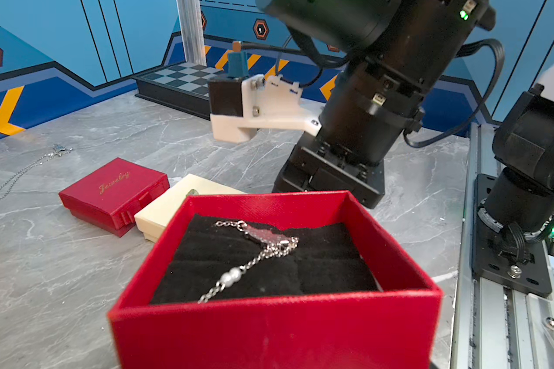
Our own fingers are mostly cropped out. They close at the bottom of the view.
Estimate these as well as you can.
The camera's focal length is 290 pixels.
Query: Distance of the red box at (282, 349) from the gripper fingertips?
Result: The separation between the fingertips and the red box at (282, 349) measures 35 millimetres.
